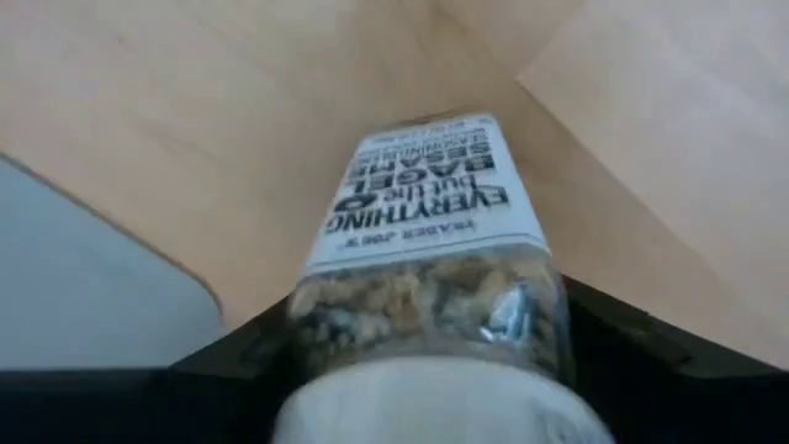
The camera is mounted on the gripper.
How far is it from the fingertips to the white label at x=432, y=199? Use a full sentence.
The straight-line distance between the gripper tips and the white label at x=432, y=199 is 3.1 centimeters.

